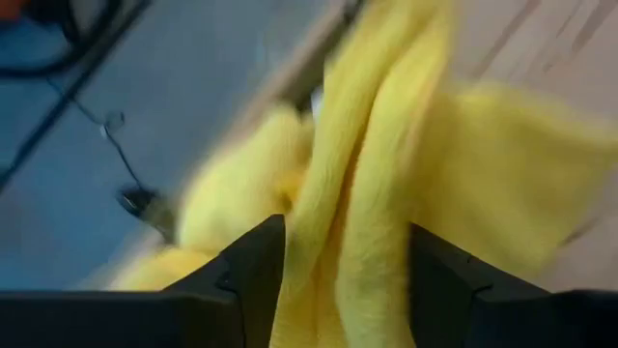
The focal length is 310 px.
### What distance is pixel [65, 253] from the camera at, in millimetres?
1296 millimetres

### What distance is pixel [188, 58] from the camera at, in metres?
1.314 metres

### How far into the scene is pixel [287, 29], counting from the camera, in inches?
48.3 inches

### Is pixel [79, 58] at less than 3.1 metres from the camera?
yes

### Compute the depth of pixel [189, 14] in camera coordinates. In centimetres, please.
135.1 centimetres

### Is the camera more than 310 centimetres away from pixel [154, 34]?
no

